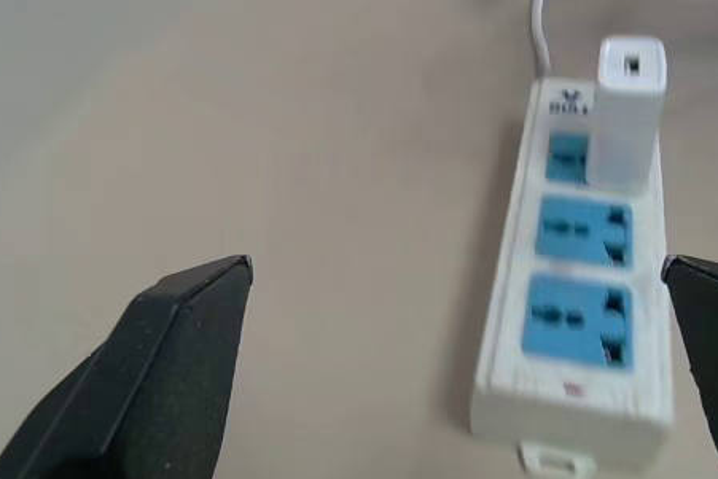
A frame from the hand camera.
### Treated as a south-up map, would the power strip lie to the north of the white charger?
yes

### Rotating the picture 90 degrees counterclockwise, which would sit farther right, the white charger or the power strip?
the power strip

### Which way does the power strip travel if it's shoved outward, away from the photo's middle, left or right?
right

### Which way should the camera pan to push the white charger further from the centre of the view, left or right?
left

